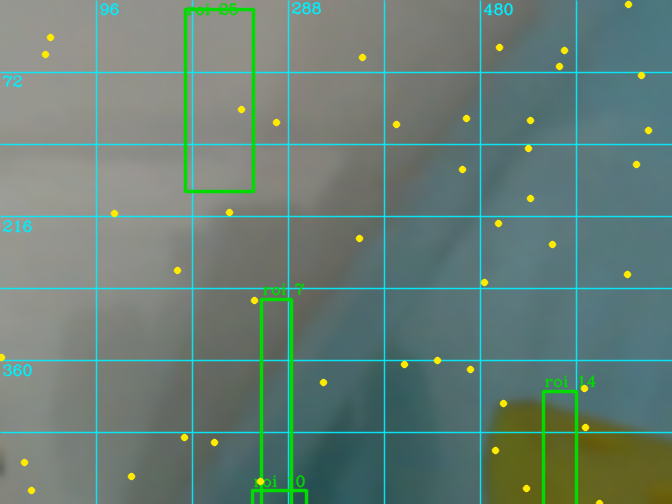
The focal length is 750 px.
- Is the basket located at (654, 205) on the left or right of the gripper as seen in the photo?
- To line up with the basket located at (654, 205), the gripper must shift right.
